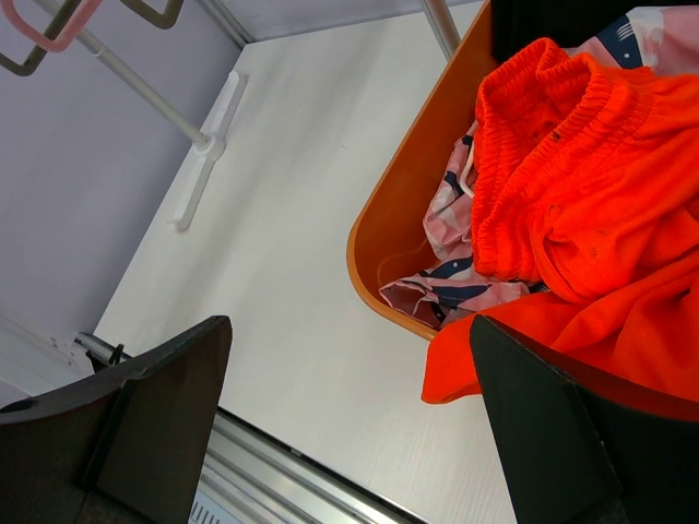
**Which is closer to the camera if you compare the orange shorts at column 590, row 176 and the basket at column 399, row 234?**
orange shorts

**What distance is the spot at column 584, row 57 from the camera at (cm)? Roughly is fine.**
30

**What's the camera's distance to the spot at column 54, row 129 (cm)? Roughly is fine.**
73

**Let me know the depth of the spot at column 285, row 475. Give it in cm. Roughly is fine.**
50

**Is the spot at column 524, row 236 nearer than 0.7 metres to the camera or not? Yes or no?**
yes

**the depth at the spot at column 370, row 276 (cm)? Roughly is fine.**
38

